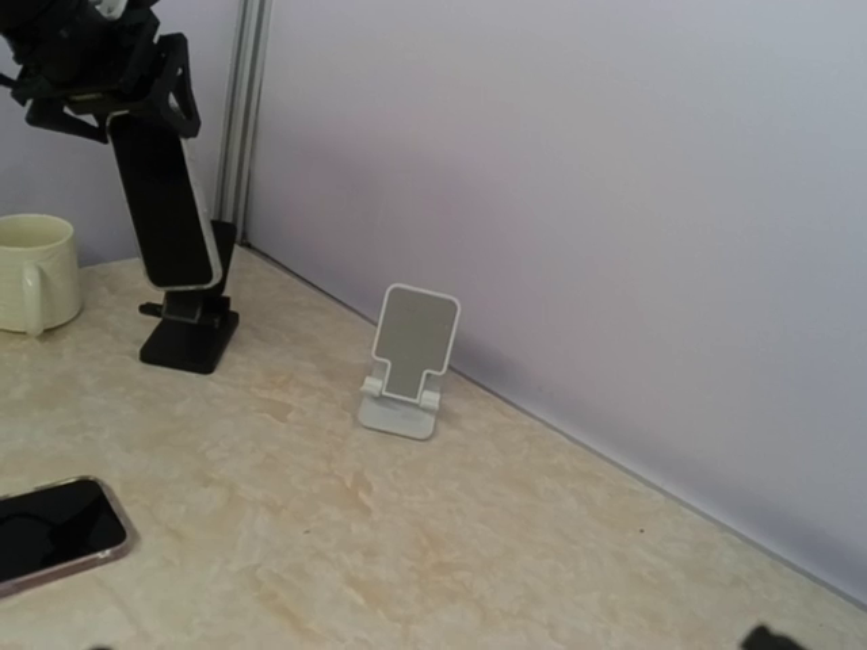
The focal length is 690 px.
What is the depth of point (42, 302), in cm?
58.2
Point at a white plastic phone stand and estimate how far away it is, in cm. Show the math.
Location: (416, 331)
Opposite edges: (392, 432), (426, 290)
Size in the image = √((426 - 392)² + (432 - 290)²) = 146 px
True size ≈ 12.4 cm
Depth = focal length · true size / size in the image = 690 · 12.4 / 146 = 58.6 cm
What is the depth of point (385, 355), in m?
0.586
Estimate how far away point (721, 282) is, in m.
0.544
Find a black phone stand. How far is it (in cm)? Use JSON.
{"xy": [191, 339], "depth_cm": 63.4}
